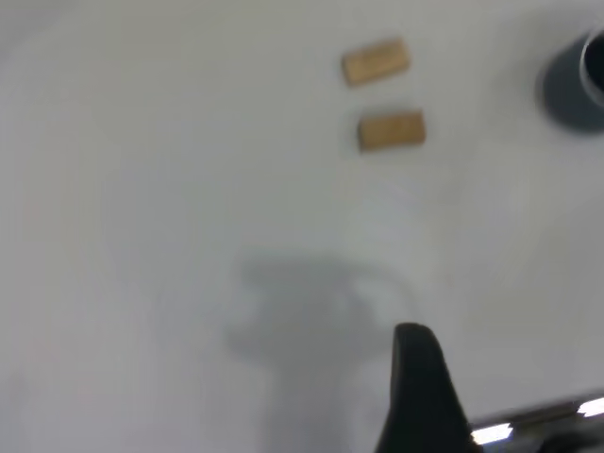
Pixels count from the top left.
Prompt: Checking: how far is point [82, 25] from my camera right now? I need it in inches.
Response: 24 in

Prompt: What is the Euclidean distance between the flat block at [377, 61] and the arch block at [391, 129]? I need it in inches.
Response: 3 in

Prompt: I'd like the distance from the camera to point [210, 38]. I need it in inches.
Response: 24 in

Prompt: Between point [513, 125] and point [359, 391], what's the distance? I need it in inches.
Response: 12 in

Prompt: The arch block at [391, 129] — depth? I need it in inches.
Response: 22 in

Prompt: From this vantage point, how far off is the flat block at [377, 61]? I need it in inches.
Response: 23 in

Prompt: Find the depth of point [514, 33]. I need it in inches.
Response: 23 in

